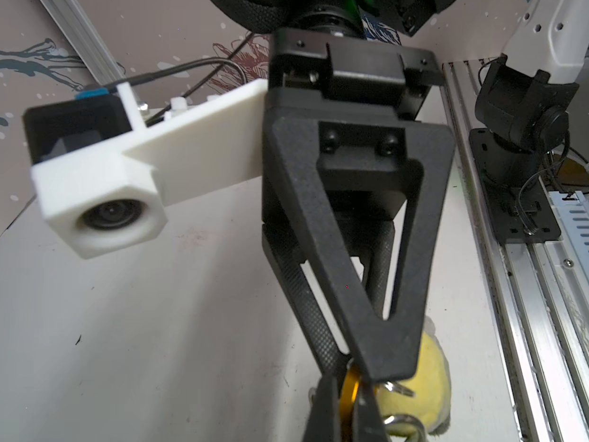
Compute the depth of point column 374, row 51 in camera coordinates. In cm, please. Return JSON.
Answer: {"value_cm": 10.8}
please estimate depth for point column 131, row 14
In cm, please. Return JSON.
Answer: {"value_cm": 67.6}
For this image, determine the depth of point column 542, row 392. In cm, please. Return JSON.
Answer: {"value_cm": 25.3}
